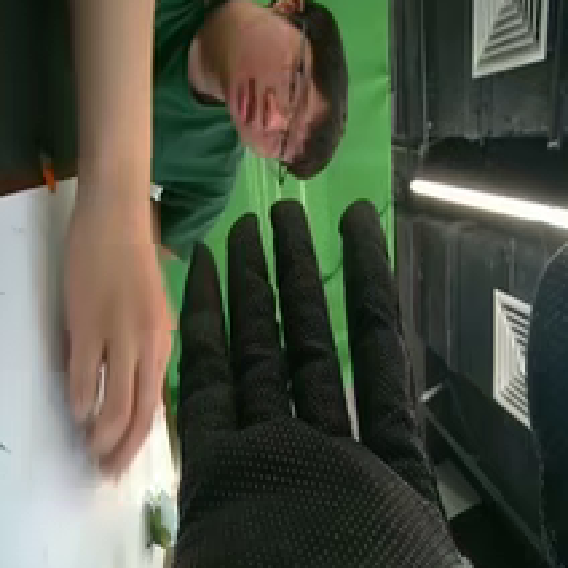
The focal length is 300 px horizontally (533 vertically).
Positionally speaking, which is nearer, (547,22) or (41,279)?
(41,279)

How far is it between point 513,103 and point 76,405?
2.562 metres

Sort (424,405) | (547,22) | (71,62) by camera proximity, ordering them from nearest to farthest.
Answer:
(71,62) < (547,22) < (424,405)

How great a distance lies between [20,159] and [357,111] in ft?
5.078

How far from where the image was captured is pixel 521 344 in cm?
219.1

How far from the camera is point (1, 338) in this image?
18.1 cm

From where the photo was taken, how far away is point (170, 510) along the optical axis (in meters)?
0.361

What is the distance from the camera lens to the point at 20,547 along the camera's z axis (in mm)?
176

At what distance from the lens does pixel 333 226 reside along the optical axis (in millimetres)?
1602

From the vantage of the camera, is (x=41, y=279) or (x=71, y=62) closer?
(x=41, y=279)

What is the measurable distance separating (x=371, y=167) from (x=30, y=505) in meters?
1.646

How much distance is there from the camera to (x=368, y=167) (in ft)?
5.381

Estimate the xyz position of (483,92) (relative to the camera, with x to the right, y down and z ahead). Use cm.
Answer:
(148.1, -80.0, 218.8)

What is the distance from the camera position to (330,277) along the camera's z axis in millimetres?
1629

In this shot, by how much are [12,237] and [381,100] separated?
1.668m

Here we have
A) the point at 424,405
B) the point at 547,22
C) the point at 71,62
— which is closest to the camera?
the point at 71,62

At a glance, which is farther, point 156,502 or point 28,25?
point 156,502

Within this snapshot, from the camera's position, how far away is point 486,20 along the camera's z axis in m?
2.017

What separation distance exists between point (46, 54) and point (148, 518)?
0.295 metres

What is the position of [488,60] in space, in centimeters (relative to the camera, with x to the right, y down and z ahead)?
(141.9, -87.1, 204.0)

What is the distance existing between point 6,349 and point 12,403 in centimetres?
1.8

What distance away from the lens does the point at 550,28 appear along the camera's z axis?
1716 millimetres

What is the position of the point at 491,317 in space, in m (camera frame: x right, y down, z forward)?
(1.699, 0.155, 2.413)
